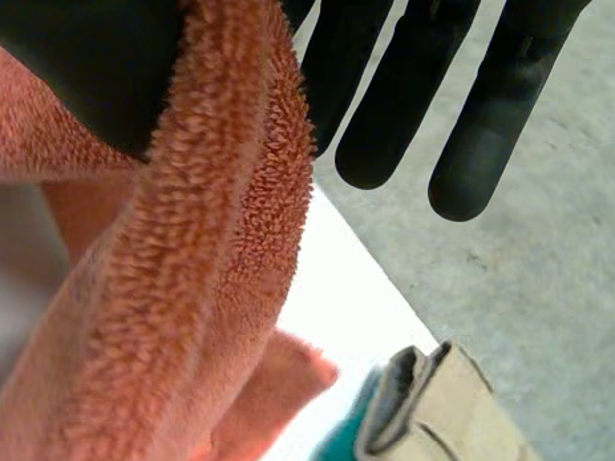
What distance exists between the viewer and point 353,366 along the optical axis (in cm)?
49.2

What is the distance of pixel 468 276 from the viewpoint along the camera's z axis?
0.674 m

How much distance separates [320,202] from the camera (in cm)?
69.3

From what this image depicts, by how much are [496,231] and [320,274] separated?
23.9 centimetres

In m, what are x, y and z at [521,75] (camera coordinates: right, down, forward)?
(0.048, -0.035, 0.117)

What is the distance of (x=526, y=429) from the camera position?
68.8 cm

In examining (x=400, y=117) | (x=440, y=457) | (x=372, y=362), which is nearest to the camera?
(x=400, y=117)

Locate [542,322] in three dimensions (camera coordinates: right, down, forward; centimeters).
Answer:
(28.9, 11.2, 65.3)

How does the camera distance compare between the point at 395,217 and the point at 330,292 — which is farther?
the point at 395,217

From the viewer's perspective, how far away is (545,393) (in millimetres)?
671

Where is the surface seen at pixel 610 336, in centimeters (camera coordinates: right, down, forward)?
(35.8, 12.5, 62.8)

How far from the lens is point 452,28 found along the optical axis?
0.129m

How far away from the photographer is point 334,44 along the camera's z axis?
13.3 centimetres

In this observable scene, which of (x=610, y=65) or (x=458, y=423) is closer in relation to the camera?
(x=458, y=423)

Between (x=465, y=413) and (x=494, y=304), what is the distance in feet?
1.044

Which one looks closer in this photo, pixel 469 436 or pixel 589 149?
pixel 469 436

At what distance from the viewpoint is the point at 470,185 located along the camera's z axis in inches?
4.73

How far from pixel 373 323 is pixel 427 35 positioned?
0.481 metres

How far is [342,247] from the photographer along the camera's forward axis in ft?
2.155

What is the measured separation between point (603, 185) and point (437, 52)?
0.555 meters

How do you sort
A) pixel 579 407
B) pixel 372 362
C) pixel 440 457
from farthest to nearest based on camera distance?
pixel 579 407 → pixel 372 362 → pixel 440 457

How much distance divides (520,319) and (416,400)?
0.360m

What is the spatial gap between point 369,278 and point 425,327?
11.4 centimetres
